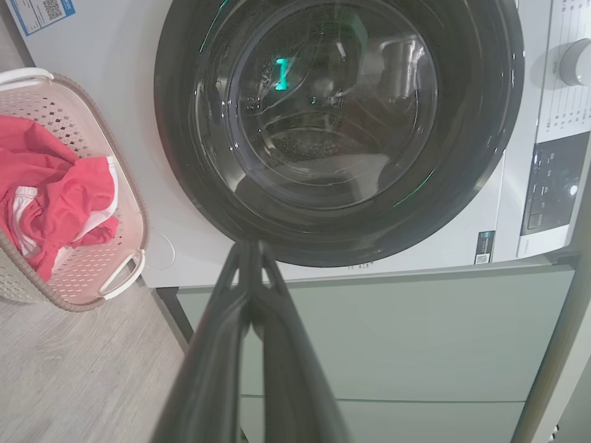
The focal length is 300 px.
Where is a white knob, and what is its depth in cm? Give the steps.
Position in the image: (586, 61)
Edges: (585, 38), (585, 85)
Size in the image = 85 - 38 = 47 px
True size: about 5.8 cm
Distance from the camera = focal length * true size / size in the image = 300 * 5.8 / 47 = 37.0 cm
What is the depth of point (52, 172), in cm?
44.0
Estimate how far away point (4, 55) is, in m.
0.481
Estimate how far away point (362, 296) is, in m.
0.633
